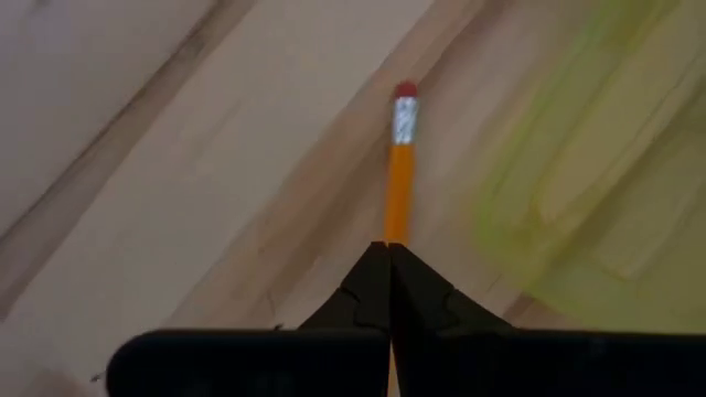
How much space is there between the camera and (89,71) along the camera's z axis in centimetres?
11.2

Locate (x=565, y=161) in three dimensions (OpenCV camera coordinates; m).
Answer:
(0.075, -0.015, 0.128)

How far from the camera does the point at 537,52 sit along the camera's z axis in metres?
0.123

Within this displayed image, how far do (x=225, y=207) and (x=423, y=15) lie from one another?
92mm

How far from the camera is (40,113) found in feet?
0.368

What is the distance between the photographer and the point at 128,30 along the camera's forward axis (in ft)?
0.366

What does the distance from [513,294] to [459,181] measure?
0.155ft

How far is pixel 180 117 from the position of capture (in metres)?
0.116

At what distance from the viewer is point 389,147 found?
0.122m

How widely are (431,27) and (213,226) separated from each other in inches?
3.92

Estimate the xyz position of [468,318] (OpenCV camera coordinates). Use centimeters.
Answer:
(2.0, 2.0, 6.3)

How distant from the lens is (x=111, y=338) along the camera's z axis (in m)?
0.122

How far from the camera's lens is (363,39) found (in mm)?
118

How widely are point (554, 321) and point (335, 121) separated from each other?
4.31 inches

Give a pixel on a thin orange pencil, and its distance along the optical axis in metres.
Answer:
[400, 189], 0.120 metres
